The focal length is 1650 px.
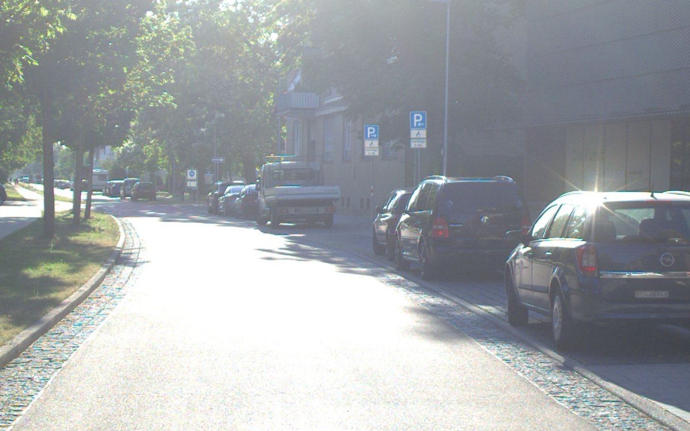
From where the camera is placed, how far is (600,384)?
13.6m

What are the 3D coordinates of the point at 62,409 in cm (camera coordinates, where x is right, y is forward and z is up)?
(-194, 1133, -132)

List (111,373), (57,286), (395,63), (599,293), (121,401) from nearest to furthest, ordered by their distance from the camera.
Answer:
(121,401) → (111,373) → (599,293) → (57,286) → (395,63)

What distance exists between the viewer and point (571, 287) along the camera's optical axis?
1601 cm

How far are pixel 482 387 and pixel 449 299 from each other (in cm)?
954

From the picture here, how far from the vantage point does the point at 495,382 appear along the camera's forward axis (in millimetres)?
13352

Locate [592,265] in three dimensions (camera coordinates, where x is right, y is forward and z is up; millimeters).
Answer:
(2255, 15108, -448)

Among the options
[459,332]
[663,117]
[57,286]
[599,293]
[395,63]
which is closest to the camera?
[599,293]

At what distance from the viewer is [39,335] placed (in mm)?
15616

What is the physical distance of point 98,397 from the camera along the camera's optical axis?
11.9 m

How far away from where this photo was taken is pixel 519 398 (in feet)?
41.0

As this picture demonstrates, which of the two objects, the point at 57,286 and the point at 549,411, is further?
the point at 57,286

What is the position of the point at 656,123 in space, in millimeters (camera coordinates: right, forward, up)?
(8657, 46021, 2552)

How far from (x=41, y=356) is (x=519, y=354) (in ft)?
14.7

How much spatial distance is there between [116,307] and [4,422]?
9088 millimetres

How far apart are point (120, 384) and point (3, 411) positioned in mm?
1442

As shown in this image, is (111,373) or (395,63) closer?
(111,373)

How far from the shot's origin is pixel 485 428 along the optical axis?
424 inches

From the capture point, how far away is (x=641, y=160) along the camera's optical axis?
47.1 metres

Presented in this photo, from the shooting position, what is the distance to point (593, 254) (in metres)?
15.2

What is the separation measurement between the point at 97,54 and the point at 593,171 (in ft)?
71.4

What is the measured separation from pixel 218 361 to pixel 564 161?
128ft

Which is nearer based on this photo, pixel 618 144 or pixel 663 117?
pixel 663 117
